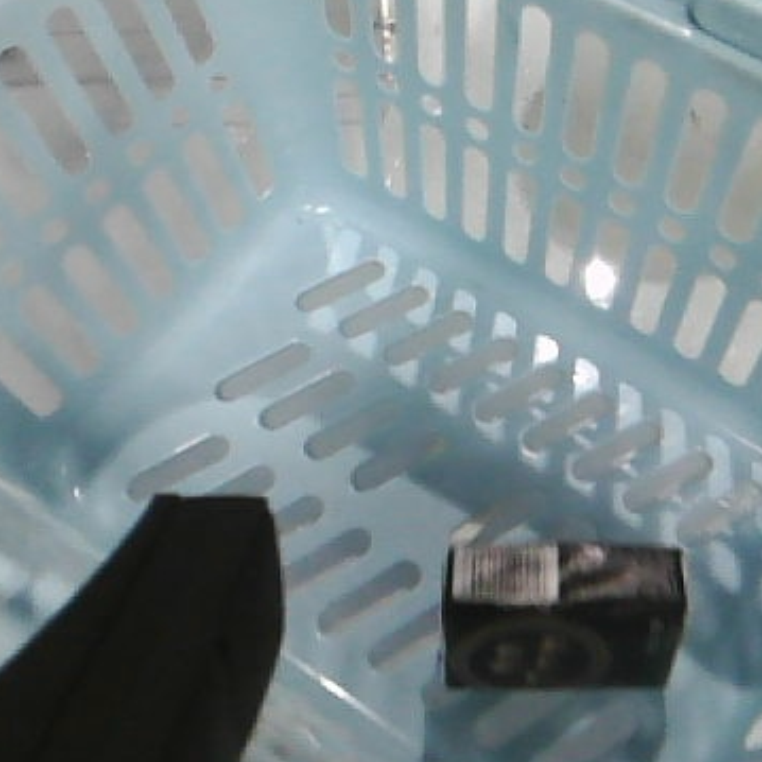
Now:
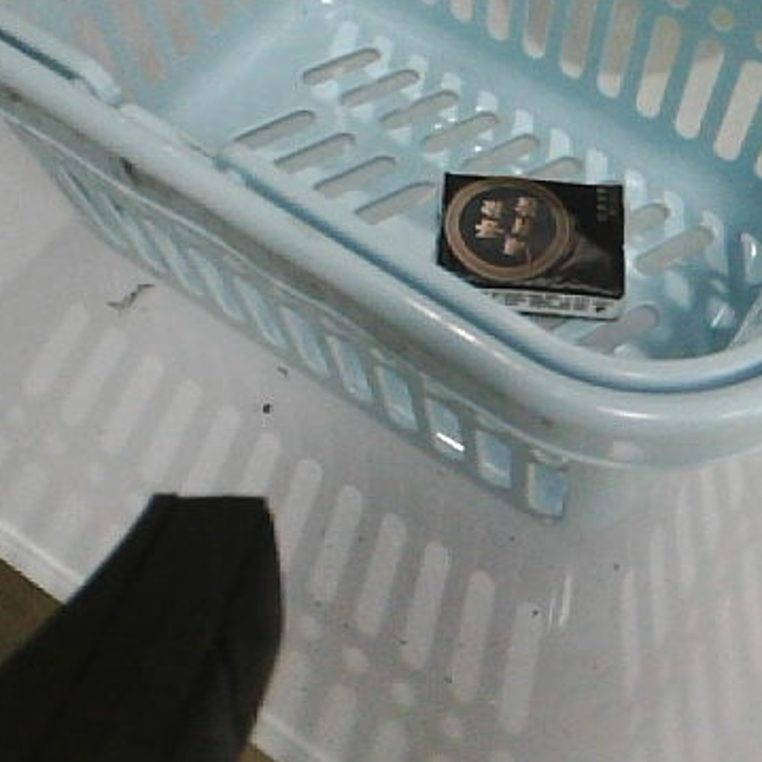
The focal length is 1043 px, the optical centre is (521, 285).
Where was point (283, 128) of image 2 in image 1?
[272, 368]
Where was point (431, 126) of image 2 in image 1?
[442, 359]
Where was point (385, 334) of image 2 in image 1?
out of view
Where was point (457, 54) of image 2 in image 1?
[470, 268]
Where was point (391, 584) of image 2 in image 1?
out of view
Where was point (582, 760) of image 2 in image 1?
out of view
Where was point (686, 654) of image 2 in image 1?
out of view
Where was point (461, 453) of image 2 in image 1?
out of view
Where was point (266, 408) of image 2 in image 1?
hidden
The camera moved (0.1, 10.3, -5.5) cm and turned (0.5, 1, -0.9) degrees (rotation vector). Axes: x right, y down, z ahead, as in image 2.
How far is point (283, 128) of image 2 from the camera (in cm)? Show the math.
In image 1: (272, 368)
Lens distortion: small
Corrected for the turn = (272, 368) rotated by (-0.5, -1, 0.9) degrees = (251, 373)
Disparity in y = 373 − 128 = 245 px
Pixels from centre = 373 − 285 = 88 px
Depth = (focal length × move down − pixels from centre × move ahead) ÷ disparity = (1043 × 10.3 − 88 × (-5.5)) ÷ 245 = (10742.9 − (-484)) ÷ 245 = 11226.9 ÷ 245 = 45.8 cm
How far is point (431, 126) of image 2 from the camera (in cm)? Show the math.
In image 1: (442, 359)
Lens distortion: small
Corrected for the turn = (442, 359) rotated by (-0.5, -1, 0.9) degrees = (422, 367)
Disparity in y = 367 − 126 = 241 px
Pixels from centre = 367 − 285 = 82 px
Depth = (focal length × move down − pixels from centre × move ahead) ÷ disparity = (1043 × 10.3 − 82 × (-5.5)) ÷ 241 = (10742.9 − (-451)) ÷ 241 = 11193.9 ÷ 241 = 46.4 cm
